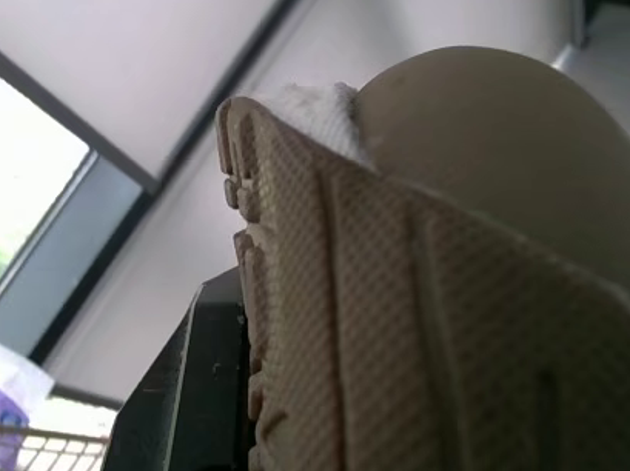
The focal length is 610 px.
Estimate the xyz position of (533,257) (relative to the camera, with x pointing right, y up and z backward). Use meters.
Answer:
(0.020, -0.002, -0.058)

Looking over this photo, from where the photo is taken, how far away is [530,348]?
5.6cm

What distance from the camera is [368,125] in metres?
0.068

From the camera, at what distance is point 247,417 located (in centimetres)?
6.4

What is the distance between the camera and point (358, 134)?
6.8 cm

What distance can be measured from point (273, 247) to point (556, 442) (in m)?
0.032

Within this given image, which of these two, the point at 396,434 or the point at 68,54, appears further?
the point at 68,54

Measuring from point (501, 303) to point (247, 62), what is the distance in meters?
1.211

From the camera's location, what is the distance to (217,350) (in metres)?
0.069

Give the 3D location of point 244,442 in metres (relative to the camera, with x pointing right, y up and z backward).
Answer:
(-0.007, -0.022, -0.063)

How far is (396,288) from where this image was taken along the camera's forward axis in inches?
2.30

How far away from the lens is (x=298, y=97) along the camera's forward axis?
69 millimetres

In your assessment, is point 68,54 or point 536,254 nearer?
point 536,254

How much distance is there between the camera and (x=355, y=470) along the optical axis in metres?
0.057

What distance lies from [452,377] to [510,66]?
0.127 ft

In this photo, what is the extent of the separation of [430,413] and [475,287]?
12 millimetres

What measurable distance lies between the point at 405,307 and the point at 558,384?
0.048ft

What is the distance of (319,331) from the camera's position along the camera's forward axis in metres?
0.062

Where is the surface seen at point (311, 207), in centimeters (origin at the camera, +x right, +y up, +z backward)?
(0.0, 0.3, -6.3)

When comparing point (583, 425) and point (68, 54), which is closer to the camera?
point (583, 425)
